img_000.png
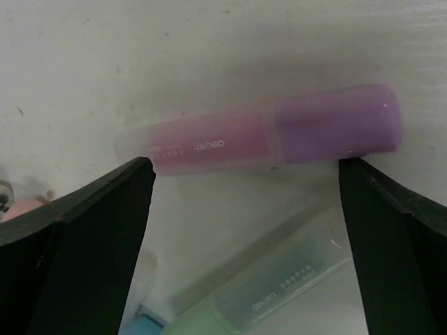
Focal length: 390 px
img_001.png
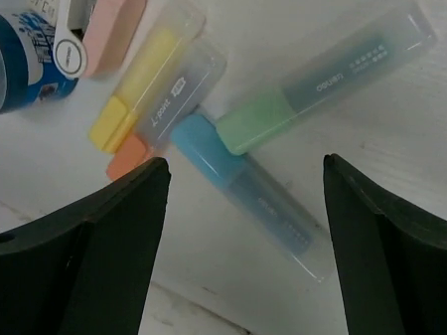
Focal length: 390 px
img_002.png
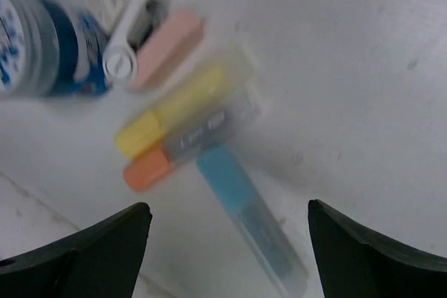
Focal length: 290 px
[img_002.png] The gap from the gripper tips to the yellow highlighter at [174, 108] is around 8.4 cm.
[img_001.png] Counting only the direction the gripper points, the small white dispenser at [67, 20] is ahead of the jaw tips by 10.4 cm.
